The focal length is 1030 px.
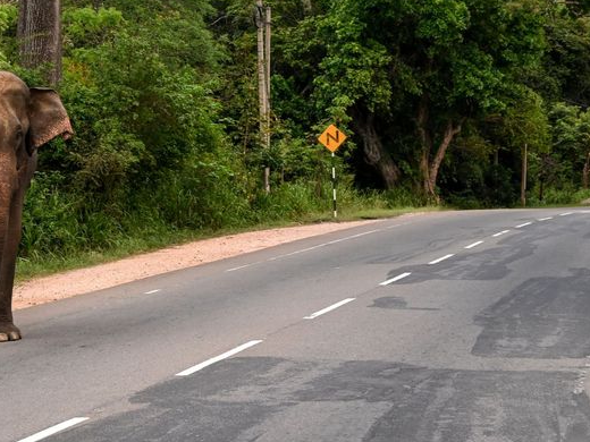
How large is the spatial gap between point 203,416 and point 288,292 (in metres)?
8.12

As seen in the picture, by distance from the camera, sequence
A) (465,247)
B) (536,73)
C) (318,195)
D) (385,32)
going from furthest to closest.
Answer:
1. (536,73)
2. (385,32)
3. (318,195)
4. (465,247)

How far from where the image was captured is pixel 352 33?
43.6m

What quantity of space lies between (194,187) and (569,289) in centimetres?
1477

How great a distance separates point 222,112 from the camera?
38.3 m

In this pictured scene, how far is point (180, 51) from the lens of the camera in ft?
130

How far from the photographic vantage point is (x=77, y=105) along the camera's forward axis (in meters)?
24.6

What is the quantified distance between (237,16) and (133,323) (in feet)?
123

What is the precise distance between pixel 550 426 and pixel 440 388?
1.48 meters

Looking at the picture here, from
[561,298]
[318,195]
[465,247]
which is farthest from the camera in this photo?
[318,195]

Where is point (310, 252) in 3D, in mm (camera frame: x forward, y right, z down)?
(22759, 337, 690)

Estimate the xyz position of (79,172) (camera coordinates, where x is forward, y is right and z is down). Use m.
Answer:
(23.77, -5.01, -1.12)

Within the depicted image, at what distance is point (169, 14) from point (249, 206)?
534 inches

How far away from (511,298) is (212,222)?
600 inches

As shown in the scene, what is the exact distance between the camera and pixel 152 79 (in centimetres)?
2591

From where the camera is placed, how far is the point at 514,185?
6939 centimetres

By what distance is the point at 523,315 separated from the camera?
528 inches

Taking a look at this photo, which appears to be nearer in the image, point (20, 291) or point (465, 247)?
point (20, 291)

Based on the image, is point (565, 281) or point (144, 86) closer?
point (565, 281)

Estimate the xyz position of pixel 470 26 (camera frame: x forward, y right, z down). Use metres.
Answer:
(46.07, 7.79, -8.66)

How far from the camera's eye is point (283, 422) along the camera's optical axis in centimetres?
751

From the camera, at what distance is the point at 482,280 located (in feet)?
56.6

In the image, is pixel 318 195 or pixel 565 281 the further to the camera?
pixel 318 195
